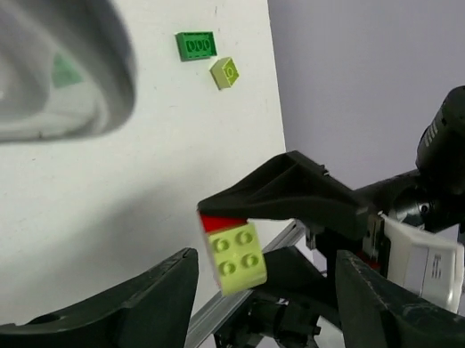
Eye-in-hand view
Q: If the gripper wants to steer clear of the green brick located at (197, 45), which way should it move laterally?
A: Right.
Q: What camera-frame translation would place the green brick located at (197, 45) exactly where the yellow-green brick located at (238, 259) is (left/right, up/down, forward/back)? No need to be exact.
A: Right 8 centimetres, down 26 centimetres and back 23 centimetres.
